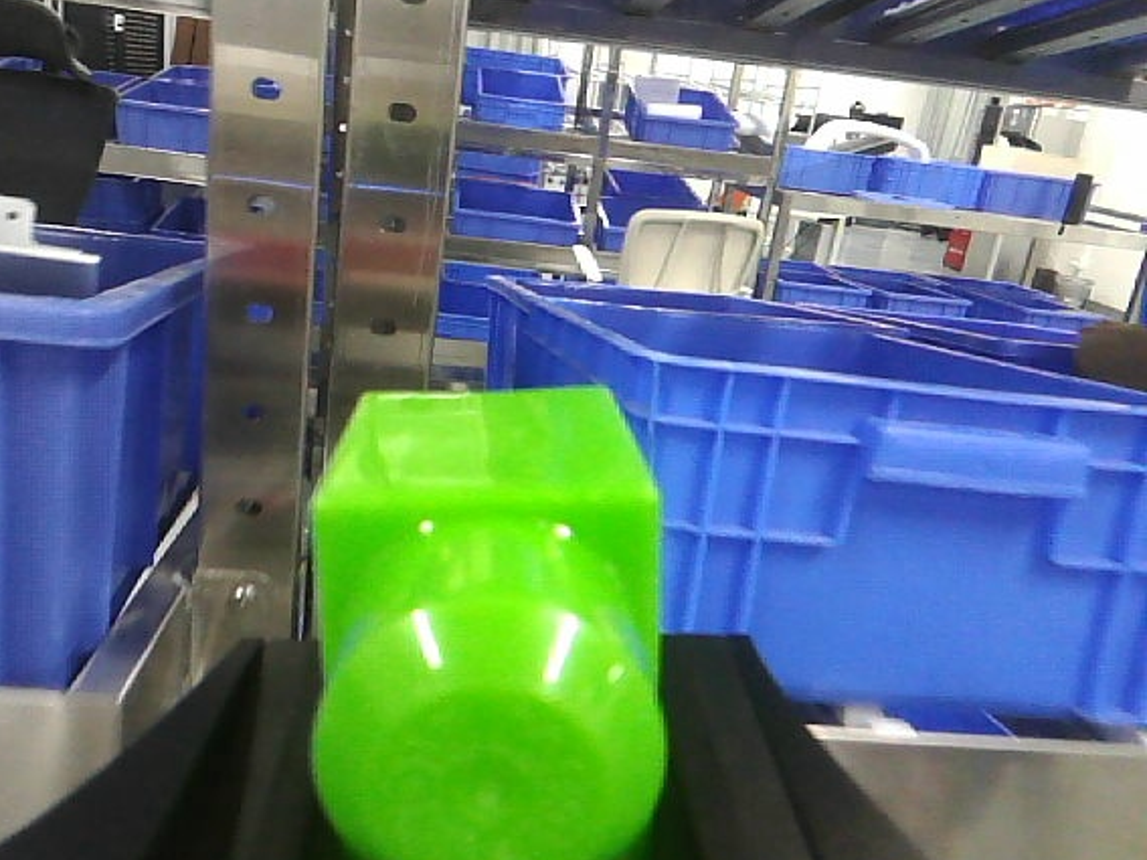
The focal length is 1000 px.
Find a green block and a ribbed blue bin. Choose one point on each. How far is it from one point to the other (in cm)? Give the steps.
Green block: at (492, 741), depth ≈ 7.8 cm
Ribbed blue bin: at (25, 462), depth ≈ 36.1 cm
Difference in the image plane ≈ 16.3 cm
Depth difference = 36.1 − 7.8 = 28.3 cm
Distance = √(difference in the image plane² + depth difference²) = √(16.3² + 28.3²) = 32.7 cm
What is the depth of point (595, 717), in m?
0.080
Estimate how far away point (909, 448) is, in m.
0.450
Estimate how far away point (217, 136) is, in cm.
41.1
